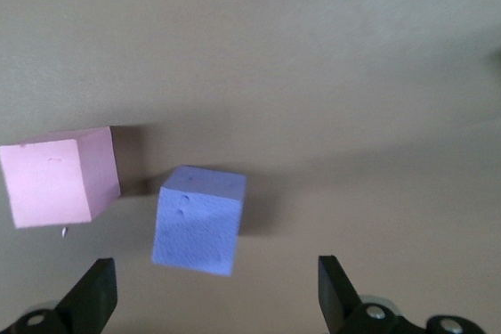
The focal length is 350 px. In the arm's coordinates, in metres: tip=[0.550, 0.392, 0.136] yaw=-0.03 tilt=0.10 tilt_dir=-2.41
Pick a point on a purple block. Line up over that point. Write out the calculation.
Purple block: pixel (198, 221)
Going straight down, the gripper lands at: (230, 206)
Offset right in the picture ≈ -0.022 m
Offset up in the picture ≈ -0.011 m
Picture right, in the arm's axes = (cos(yaw), sin(yaw)) = (cos(-0.03), sin(-0.03)) = (1.000, -0.030)
Picture up, in the arm's axes = (-sin(yaw), cos(yaw)) = (0.030, 1.000)
Move = offset right × picture right + offset up × picture up = -0.022 × (1.000, -0.030) + (-0.011) × (0.030, 1.000) = (-0.022, -0.010) m
New position = tip + move = (0.550, 0.392) + (-0.022, -0.010) = (0.528, 0.382) m
Length of the move = √((-0.022)² + (-0.010)²) = 0.024 m
Lined up already (within 0.02 m)? 0.024 ≥ 0.02, so no
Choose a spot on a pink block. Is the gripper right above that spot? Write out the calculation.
Pink block: pixel (59, 175)
Going straight down, the gripper lands at: (230, 206)
Offset right in the picture ≈ -0.123 m
Offset up in the picture ≈ 0.017 m
Picture right, in the arm's axes = (cos(yaw), sin(yaw)) = (cos(-0.03), sin(-0.03)) = (1.000, -0.030)
Picture up, in the arm's axes = (-sin(yaw), cos(yaw)) = (0.030, 1.000)
Move = offset right × picture right + offset up × picture up = -0.123 × (1.000, -0.030) + 0.017 × (0.030, 1.000) = (-0.122, 0.021) m
New position = tip + move = (0.550, 0.392) + (-0.122, 0.021) = (0.428, 0.413) m
Length of the move = √((-0.122)² + 0.021²) = 0.124 m
Lined up (within 0.02 m)? 0.124 ≥ 0.02, so no
